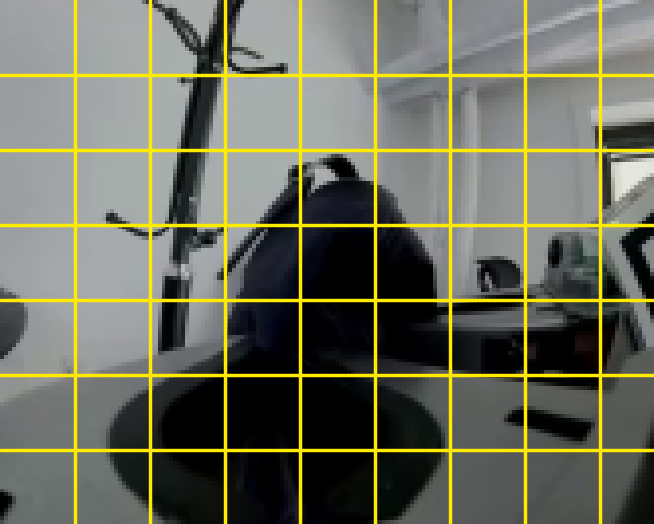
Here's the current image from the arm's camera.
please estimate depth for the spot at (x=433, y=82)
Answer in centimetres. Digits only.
135.6
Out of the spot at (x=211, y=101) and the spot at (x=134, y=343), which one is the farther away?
spot at (x=134, y=343)
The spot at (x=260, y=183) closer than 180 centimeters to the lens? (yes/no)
Yes.
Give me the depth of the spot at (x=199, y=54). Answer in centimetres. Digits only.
33.1
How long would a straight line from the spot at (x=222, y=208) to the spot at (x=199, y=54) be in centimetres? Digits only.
75.8
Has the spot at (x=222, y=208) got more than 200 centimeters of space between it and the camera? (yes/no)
No.
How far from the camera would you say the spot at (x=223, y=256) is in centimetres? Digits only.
108.7
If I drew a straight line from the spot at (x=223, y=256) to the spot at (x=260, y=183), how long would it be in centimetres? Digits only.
36.3
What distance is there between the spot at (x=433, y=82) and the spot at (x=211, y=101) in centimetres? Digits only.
150.4
